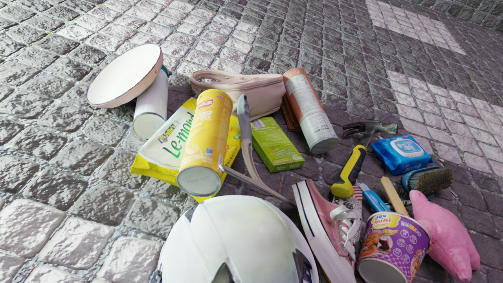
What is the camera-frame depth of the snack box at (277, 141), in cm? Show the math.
Edges: (256, 119), (289, 169)
Physical size across the view ~ 13.6 cm
Size in the image = sqrt((289 - 256)**2 + (169 - 119)**2) = 60 px
Focal length ~ 360 px
Depth = focal length * physical size / size in the image = 360 * 13.6 / 60 = 81.6 cm
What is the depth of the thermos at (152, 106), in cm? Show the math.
Edges: (162, 66), (148, 139)
Physical size across the view ~ 16.5 cm
Size in the image = sqrt((162 - 148)**2 + (139 - 66)**2) = 74 px
Depth = focal length * physical size / size in the image = 360 * 16.5 / 74 = 80.3 cm
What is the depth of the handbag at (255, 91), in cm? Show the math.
Edges: (190, 84), (285, 90)
Physical size across the view ~ 23.6 cm
Size in the image = sqrt((285 - 190)**2 + (90 - 84)**2) = 95 px
Depth = focal length * physical size / size in the image = 360 * 23.6 / 95 = 89.4 cm
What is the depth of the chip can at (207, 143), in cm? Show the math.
Edges: (222, 90), (194, 196)
Physical size across the view ~ 19.0 cm
Size in the image = sqrt((222 - 194)**2 + (196 - 90)**2) = 110 px
Depth = focal length * physical size / size in the image = 360 * 19.0 / 110 = 62.2 cm
